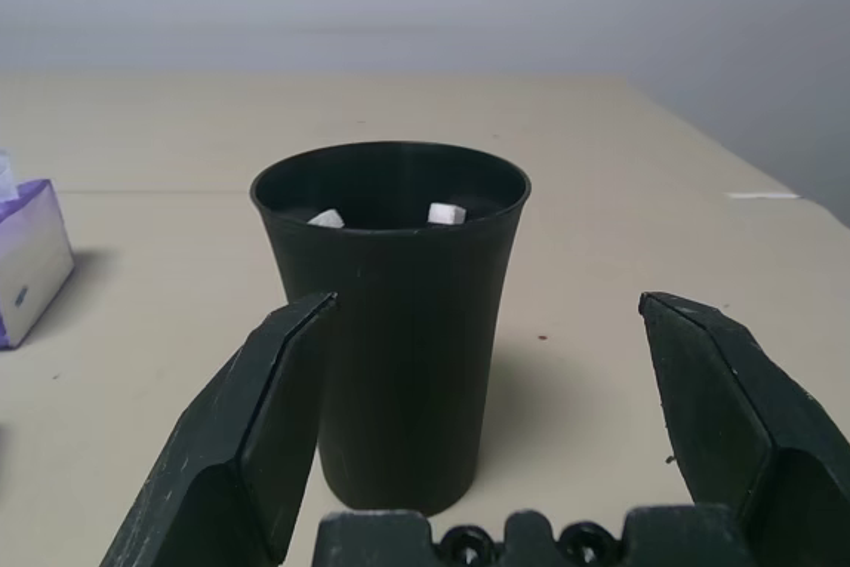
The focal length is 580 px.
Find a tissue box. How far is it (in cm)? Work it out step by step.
Location: (17, 250)
Endpoints: (18, 187), (18, 344)
Apparent size = 344 − 187 = 157 px
Real size ≈ 8.6 cm
Depth = focal length × real size / apparent size = 580 × 8.6 / 157 = 31.8 cm
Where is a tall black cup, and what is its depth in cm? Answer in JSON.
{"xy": [418, 286], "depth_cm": 16.6}
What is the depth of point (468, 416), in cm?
20.9
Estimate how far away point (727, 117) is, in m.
1.236
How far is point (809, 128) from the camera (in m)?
1.300
